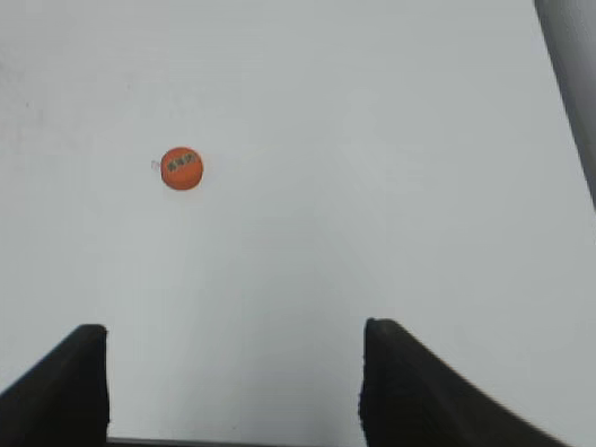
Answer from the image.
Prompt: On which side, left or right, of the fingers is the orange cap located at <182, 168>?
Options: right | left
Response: left

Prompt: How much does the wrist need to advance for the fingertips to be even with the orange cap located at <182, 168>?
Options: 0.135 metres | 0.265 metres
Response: 0.265 metres

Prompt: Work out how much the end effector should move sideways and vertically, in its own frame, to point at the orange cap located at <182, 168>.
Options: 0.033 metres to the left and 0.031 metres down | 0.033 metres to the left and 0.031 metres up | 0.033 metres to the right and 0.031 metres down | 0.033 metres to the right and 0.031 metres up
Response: 0.033 metres to the left and 0.031 metres down

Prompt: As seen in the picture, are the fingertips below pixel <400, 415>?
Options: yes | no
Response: no

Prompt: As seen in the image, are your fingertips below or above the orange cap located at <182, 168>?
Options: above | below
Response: below

